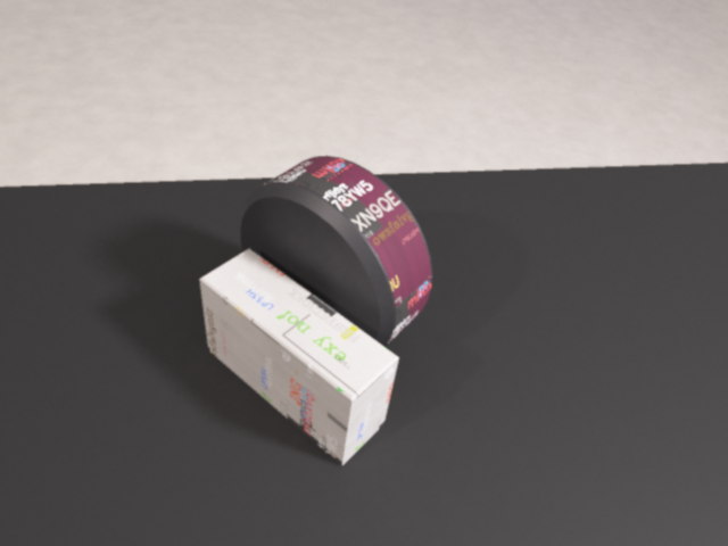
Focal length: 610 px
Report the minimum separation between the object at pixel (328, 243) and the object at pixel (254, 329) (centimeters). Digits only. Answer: 0.5
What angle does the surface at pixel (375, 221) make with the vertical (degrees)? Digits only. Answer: 60
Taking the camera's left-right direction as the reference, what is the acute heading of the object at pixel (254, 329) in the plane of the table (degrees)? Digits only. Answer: 41
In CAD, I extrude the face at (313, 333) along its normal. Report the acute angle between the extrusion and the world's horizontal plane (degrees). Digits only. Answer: 90
